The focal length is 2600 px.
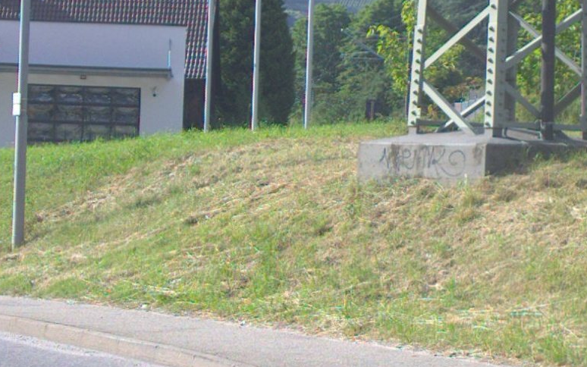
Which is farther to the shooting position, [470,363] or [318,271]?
[318,271]

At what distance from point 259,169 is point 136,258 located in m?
2.49

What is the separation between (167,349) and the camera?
20.0 meters

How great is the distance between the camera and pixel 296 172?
28159 mm

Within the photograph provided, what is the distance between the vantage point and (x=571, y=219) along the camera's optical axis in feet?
74.1

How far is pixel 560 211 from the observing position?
22.8 meters

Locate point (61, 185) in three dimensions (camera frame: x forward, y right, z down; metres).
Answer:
(32.08, -2.87, 0.02)

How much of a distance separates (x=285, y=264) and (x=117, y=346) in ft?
13.5

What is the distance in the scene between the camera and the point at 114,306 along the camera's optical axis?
78.0 feet

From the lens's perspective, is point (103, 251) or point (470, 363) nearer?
point (470, 363)

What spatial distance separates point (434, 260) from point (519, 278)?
5.20 feet

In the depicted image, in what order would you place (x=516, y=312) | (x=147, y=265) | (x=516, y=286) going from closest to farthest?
(x=516, y=312), (x=516, y=286), (x=147, y=265)

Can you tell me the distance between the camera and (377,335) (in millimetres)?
19999

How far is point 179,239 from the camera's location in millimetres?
27256

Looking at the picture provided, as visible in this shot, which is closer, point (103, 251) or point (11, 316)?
point (11, 316)

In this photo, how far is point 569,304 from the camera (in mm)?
19677

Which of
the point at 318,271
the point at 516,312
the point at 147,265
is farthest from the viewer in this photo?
the point at 147,265

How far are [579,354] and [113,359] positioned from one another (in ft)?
11.9

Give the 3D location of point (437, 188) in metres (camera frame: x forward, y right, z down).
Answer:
(24.87, 1.37, 0.05)

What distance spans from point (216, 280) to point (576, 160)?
354 centimetres

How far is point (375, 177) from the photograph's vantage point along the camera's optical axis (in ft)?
84.0

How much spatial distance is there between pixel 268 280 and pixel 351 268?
1.01 meters

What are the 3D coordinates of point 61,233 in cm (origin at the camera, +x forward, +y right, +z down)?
(2979, -267, 56)
